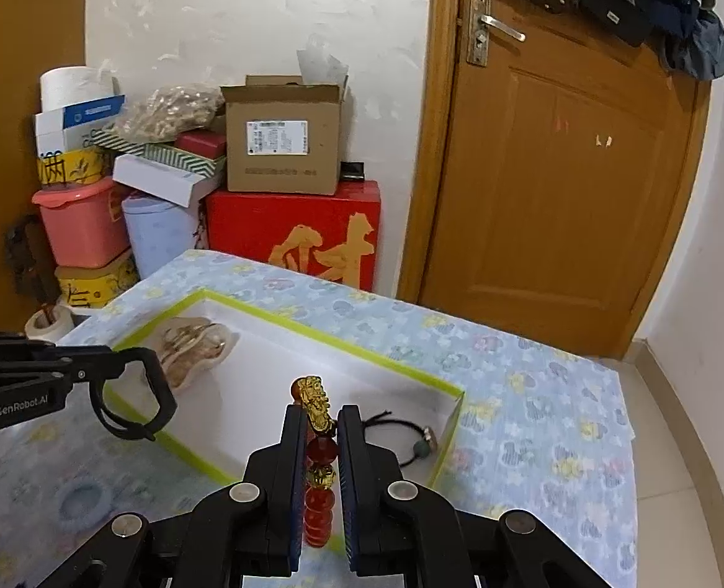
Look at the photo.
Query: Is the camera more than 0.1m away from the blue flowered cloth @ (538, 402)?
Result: yes
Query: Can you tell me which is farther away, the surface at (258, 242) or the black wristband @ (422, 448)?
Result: surface at (258, 242)
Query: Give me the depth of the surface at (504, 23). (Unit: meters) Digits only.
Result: 0.677
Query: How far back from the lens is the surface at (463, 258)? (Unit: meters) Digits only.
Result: 1.018
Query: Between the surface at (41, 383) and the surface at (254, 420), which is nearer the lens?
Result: surface at (41, 383)
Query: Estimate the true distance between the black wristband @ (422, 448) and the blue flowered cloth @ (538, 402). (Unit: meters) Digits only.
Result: 0.140
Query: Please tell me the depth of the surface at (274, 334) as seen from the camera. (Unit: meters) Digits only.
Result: 0.351
